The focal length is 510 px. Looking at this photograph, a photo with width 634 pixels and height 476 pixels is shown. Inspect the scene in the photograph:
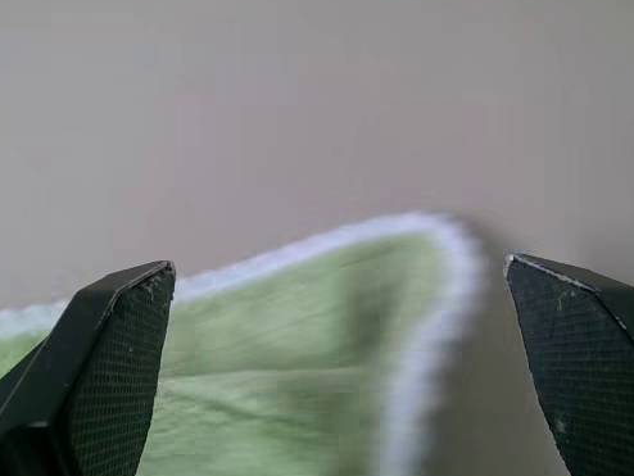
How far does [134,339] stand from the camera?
77 millimetres

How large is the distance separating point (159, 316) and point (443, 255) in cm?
7.3

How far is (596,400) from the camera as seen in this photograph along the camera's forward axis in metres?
0.073

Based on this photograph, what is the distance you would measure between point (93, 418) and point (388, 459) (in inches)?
2.43

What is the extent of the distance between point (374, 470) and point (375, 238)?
59mm

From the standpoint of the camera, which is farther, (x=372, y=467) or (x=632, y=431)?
(x=372, y=467)

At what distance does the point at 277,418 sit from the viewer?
0.114 m

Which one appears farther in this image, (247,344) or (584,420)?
(247,344)

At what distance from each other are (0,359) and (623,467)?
0.160 m

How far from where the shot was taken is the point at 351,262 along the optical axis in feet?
0.443

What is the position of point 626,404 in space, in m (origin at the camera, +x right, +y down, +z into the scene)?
(0.040, 0.022, 0.067)

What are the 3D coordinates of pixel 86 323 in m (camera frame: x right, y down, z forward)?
(-0.031, 0.012, 0.066)

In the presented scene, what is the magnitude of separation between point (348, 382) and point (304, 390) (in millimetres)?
10

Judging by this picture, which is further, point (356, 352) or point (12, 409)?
point (356, 352)

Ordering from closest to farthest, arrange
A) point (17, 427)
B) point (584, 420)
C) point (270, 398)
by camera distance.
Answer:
point (17, 427) → point (584, 420) → point (270, 398)

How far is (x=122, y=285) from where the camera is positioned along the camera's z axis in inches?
3.04

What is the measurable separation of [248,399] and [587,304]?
7.5cm

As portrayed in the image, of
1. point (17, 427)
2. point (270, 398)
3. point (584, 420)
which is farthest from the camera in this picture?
point (270, 398)

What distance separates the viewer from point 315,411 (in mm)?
113

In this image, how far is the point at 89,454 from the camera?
61mm

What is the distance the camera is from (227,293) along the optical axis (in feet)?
0.465

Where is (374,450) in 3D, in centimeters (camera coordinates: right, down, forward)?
(1.2, 4.4, 10.3)

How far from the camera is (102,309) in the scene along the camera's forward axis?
0.069m
